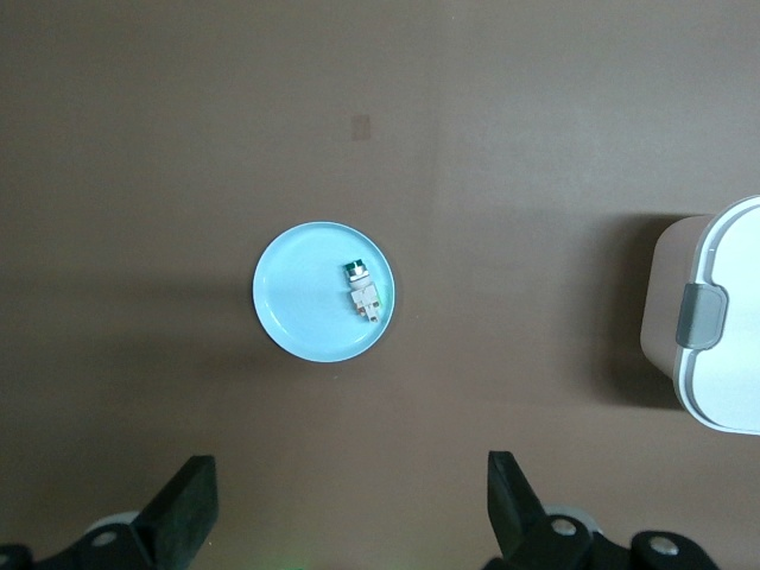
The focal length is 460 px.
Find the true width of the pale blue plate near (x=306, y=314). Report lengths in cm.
18.3cm

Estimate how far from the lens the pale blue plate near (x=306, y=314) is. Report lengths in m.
0.612m

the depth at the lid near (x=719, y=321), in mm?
442mm

